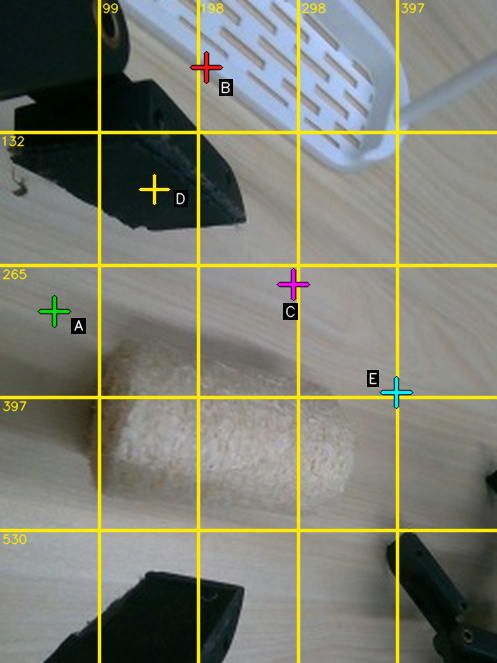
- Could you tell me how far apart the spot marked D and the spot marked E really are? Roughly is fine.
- approx. 19cm
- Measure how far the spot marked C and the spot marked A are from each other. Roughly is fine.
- approx. 10cm
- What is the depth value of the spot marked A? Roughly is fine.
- approx. 15cm
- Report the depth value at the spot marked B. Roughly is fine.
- approx. 18cm
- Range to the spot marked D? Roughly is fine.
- approx. 8cm
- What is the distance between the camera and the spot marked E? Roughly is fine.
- approx. 23cm
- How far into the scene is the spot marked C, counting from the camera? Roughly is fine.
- approx. 20cm
